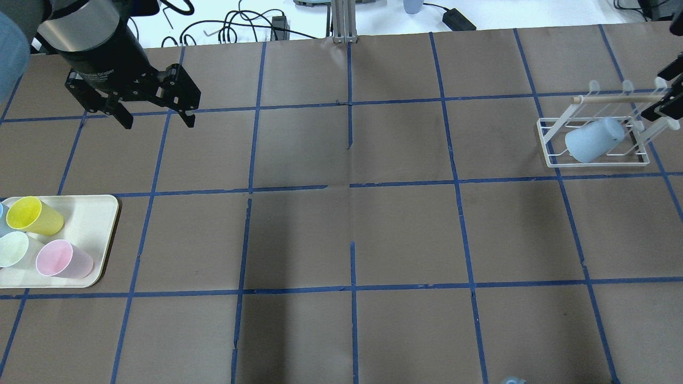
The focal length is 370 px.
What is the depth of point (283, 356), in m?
0.740
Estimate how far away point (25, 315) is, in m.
0.798
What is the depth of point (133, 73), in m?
0.424
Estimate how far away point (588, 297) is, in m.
0.751
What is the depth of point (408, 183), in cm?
87.5
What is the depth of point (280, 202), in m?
0.874
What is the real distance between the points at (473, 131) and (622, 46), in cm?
50.3
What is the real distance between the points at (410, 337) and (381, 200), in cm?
30.0
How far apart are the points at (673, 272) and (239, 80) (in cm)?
111.0
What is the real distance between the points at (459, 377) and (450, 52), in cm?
81.5
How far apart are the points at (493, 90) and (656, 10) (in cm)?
60.2
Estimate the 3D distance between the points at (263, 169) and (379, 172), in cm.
28.1
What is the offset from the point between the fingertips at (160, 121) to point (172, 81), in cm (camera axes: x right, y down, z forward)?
6.1, -3.0, -9.6
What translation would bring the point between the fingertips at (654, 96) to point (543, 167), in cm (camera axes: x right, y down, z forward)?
-3.2, 9.7, 27.2
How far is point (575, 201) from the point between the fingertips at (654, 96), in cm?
29.5
